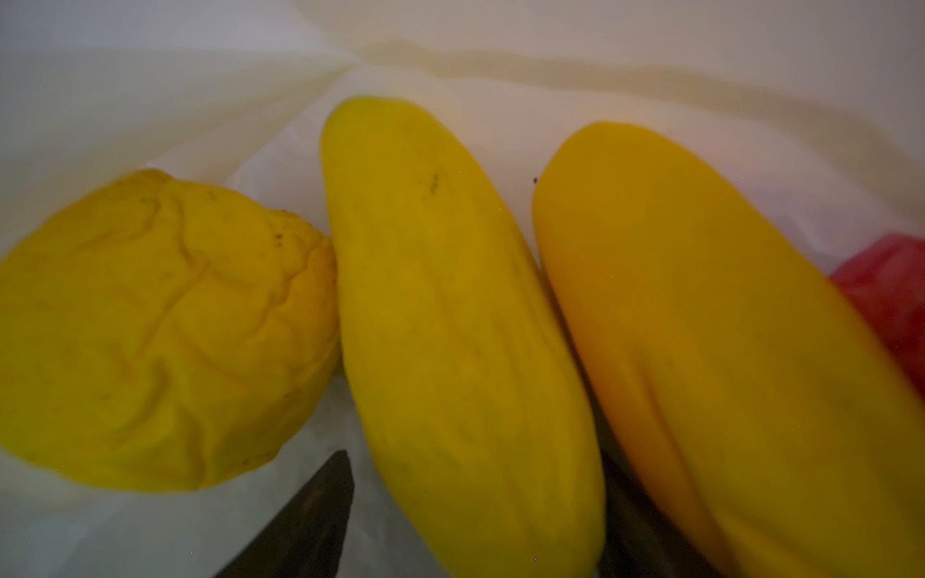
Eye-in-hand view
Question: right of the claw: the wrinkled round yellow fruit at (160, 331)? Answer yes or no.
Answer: no

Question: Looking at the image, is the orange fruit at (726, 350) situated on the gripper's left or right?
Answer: right

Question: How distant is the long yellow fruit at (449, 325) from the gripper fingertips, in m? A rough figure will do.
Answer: 0.05 m

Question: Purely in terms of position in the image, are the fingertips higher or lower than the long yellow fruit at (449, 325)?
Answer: lower

